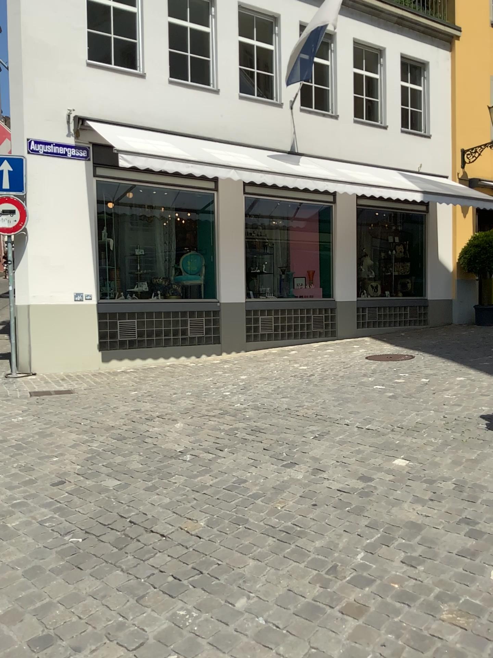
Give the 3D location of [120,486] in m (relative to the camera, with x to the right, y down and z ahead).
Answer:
(-0.82, 1.02, 3.52)

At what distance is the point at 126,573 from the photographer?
97.2 inches

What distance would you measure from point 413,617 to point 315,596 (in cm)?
39

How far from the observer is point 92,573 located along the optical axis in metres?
2.47

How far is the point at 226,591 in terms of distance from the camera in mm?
2326

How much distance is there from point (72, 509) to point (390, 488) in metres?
1.92

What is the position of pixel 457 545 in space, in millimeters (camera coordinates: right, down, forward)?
(1034, 1074, 2697)

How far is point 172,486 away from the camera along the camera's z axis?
3520 millimetres

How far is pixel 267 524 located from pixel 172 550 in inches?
21.4

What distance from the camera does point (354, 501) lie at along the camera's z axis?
3219mm

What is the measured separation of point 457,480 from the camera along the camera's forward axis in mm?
3529

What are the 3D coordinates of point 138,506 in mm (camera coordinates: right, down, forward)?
(-637, 1048, 3195)

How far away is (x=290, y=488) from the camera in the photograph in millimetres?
3424

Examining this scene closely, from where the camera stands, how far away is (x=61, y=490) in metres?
3.45

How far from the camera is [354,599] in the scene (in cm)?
226
